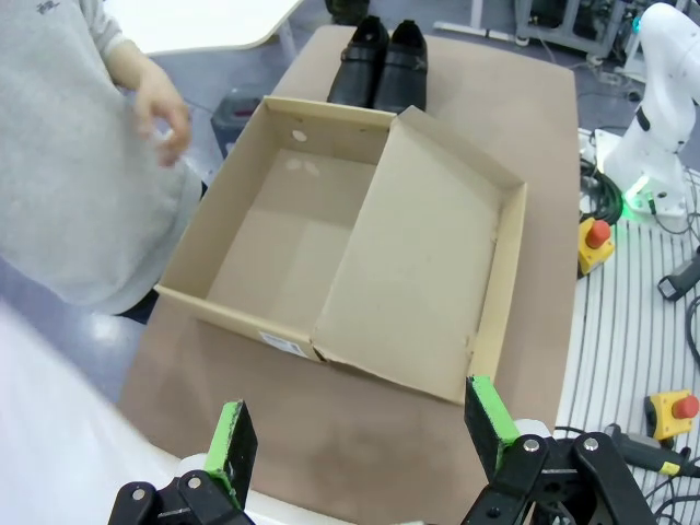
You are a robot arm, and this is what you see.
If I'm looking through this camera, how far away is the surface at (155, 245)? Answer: 622 mm.
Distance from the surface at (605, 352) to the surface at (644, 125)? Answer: 383 mm.
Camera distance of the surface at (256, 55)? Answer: 2093 mm.
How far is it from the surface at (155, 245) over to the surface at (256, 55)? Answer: 2000 mm.
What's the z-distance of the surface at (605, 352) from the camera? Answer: 551 mm.
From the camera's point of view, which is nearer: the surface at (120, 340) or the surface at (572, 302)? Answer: The surface at (572, 302).
